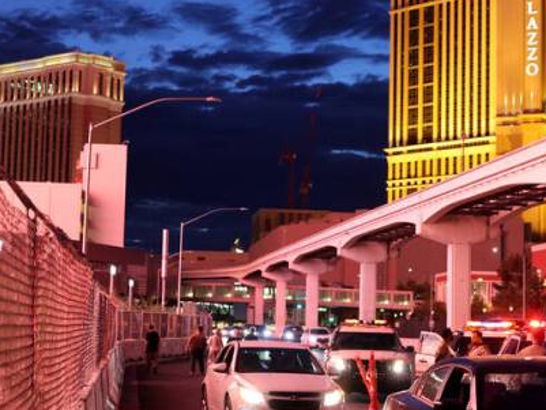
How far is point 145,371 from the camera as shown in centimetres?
4544

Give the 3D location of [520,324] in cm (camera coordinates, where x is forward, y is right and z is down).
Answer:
(2968, 567, 274)

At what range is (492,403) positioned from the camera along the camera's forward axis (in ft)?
34.6

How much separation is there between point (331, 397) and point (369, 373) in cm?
733

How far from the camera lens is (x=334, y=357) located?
3028 cm

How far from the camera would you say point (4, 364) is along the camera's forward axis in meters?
7.05

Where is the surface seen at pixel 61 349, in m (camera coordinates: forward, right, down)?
(11.97, -1.96, 1.34)

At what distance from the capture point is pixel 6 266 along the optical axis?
7249 millimetres

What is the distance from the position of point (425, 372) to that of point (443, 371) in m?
0.84

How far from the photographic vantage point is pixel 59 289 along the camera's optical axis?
11.6 metres

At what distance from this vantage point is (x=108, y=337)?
3025 cm

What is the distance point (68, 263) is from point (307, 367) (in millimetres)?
8552

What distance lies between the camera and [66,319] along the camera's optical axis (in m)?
12.8

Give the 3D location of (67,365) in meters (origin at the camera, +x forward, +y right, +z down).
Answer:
(12.74, -2.03, 1.58)

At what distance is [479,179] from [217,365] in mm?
39685

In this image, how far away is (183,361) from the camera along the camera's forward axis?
57.1 meters

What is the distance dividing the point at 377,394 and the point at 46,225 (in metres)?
19.8
